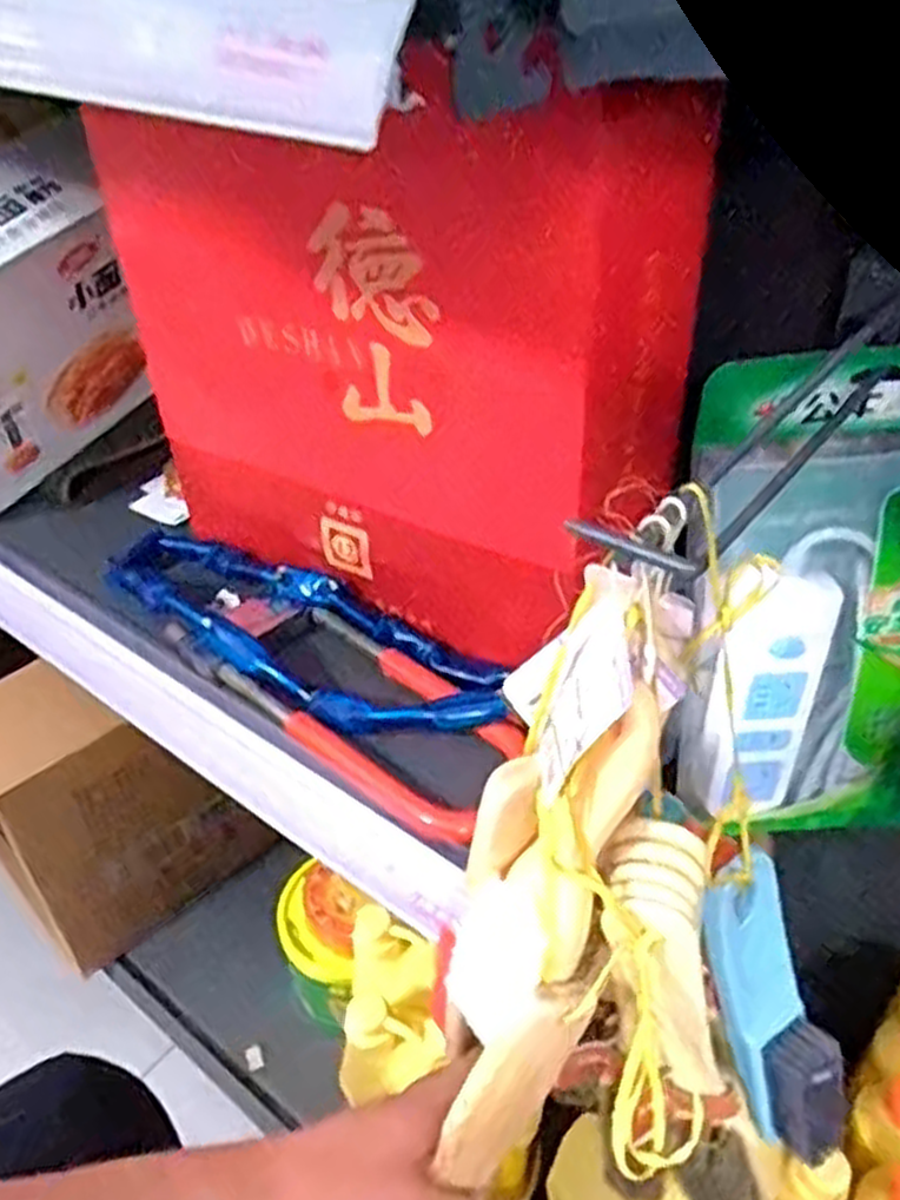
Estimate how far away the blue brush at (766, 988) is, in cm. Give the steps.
Edges: (722, 879), (823, 1160)
Physical span parallel to the image plane ≈ 12.7 cm
Span in the image = √((823 − 722)² + (1160 − 879)²) = 299 px
Focal length ≈ 930 px
Depth = focal length × physical span ÷ span in the image = 930 × 12.7 ÷ 299 = 39.5 cm
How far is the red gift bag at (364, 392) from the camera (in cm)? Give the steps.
Edges: (84, 130), (719, 130)
Physical span parallel to the image plane ≈ 37.4 cm
Span in the image = 719 − 84 = 635 px
Depth = focal length × physical span ÷ span in the image = 930 × 37.4 ÷ 635 = 54.8 cm
